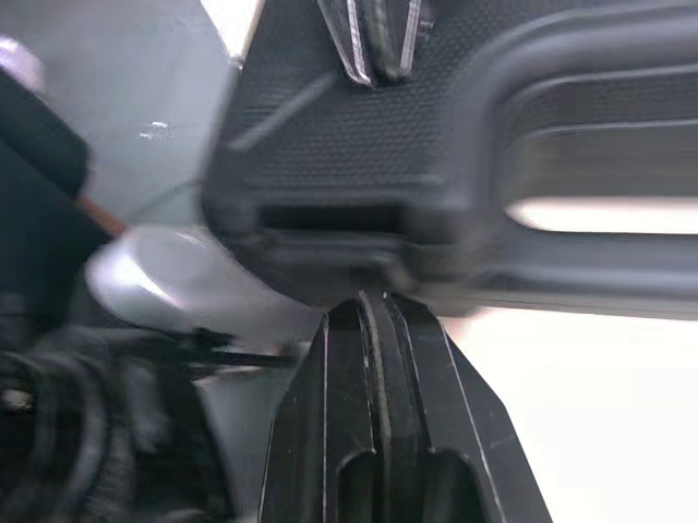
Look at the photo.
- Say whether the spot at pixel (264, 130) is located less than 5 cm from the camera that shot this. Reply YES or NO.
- NO
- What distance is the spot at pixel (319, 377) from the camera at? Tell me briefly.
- That's 6.5 cm.
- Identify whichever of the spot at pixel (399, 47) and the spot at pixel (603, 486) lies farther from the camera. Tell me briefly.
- The spot at pixel (603, 486) is further away.
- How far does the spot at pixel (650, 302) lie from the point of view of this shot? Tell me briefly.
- About 9.7 cm.
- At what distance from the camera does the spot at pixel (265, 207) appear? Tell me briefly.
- It's roughly 9.1 cm from the lens.
